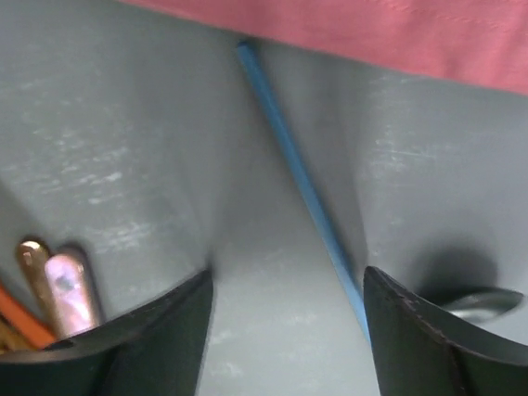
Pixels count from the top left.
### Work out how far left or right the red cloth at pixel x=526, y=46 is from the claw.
right 6.6 cm

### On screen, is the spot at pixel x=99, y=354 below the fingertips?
yes

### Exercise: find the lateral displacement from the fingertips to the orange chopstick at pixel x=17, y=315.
left 11.5 cm

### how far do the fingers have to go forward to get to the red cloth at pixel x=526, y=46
2.0 cm

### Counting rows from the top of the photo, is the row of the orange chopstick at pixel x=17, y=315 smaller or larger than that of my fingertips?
larger

